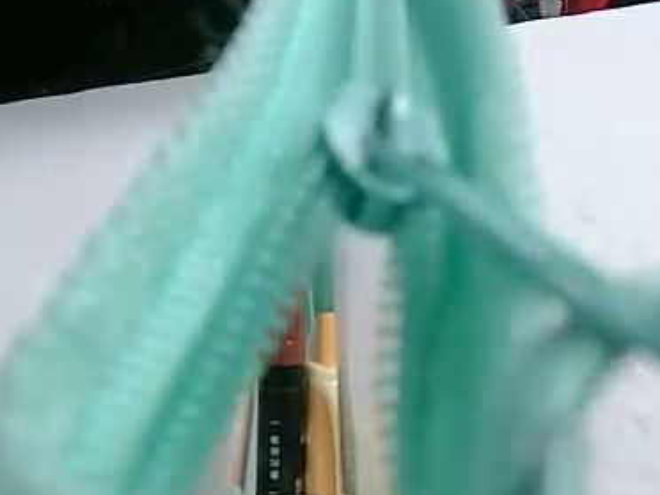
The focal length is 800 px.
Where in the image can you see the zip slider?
(369,164)

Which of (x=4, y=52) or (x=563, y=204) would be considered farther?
(x=4, y=52)

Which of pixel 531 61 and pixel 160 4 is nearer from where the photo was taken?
pixel 531 61

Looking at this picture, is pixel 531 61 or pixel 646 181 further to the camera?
pixel 531 61

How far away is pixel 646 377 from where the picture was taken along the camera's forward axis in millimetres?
329

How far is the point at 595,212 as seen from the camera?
412mm

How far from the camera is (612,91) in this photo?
506 millimetres

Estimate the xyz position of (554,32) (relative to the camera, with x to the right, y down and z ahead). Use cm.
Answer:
(15.4, -14.7, 56.5)

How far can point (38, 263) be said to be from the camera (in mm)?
361

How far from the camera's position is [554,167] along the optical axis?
440 mm

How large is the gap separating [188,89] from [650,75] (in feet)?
0.954

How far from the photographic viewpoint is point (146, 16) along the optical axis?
0.620m

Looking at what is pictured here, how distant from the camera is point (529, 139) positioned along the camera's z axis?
0.462 m

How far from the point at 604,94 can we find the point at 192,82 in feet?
0.826

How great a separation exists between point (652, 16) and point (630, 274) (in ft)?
0.959

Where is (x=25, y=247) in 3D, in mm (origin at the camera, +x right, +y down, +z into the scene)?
(-143, 0, 369)

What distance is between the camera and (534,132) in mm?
467

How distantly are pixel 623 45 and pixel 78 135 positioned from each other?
36.2cm
